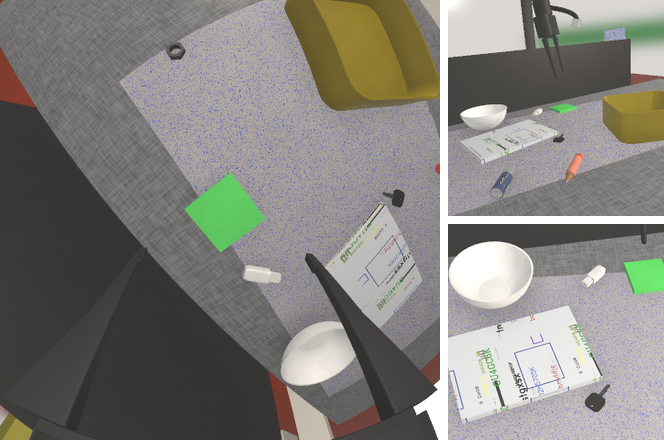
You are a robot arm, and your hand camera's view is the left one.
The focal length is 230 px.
wrist camera vertical offset from the tool axis to the bowl
Use a full sentence. -> In the tool frame, the up-or-down offset from the tool line to the bowl is 249 mm down.
What about the nut, within 100 mm of the jaw tips? (yes/no) -> no
Needed: the hand-frame displacement taking the fingertips to the key. Use a full sentence. -> Measured from the fingertips in the gripper frame, the key lies 251 mm to the right, 13 mm up and 114 mm forward.
How far does the bowl sit to either side of the jaws? Use a full sentence. -> Seen from the wrist camera, the bowl is offset from the fingertips by 174 mm to the right.
Does the direction the gripper faces take it within 30 mm of the tile? (yes/no) -> yes
vertical offset, wrist-cam image, gripper line to the book
Use a full sentence. -> The vertical component of the book's offset from the gripper axis, in the wrist image, is 85 mm down.
sideways move needed to align with the bin? Use a full sentence. -> Centering the tool tip on the bin calls for a sideways translation of 193 mm to the right.
how much left or right till im lined up with the book
Use a full sentence. -> The TCP must translate sideways to align with the book, by 230 mm to the right.
